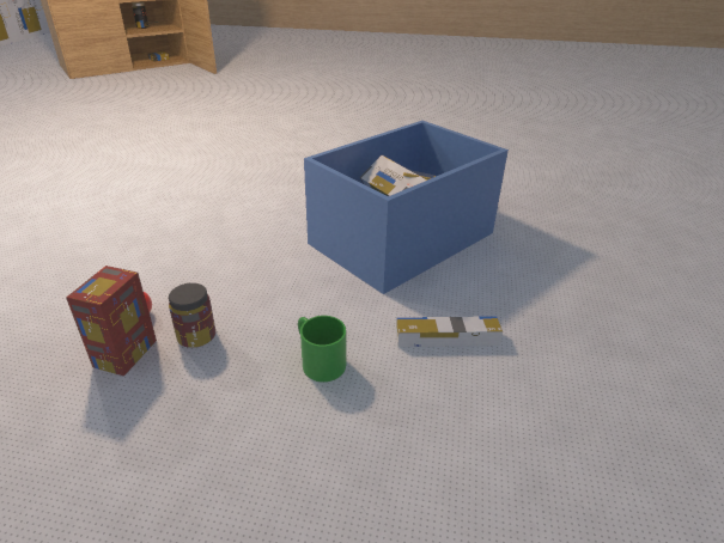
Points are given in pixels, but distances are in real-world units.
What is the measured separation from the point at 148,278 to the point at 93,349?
27.6 cm

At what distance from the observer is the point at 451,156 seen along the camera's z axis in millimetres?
1278

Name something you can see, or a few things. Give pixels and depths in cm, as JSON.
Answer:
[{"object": "mug", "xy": [322, 357], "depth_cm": 84.7}, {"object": "jar", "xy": [192, 315], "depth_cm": 89.2}, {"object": "box", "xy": [448, 331], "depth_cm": 93.8}]

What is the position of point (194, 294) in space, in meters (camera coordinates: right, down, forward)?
(-0.295, 0.041, 0.903)

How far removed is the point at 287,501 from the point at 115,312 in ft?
1.326

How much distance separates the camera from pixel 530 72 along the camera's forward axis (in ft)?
8.445

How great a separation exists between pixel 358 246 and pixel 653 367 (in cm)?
58.7

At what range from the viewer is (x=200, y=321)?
908 millimetres

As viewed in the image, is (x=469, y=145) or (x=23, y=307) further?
(x=469, y=145)

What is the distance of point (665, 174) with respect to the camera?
5.241ft

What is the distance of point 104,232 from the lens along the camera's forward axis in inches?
49.68

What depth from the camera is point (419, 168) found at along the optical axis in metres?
1.376

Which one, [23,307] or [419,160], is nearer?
[23,307]

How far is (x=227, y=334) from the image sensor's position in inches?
38.29

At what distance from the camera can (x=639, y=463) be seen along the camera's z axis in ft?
2.522

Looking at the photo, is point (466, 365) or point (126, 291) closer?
point (126, 291)

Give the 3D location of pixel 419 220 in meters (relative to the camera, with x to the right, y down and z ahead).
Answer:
(0.117, -0.104, 1.050)

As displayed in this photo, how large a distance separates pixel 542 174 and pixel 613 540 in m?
1.135
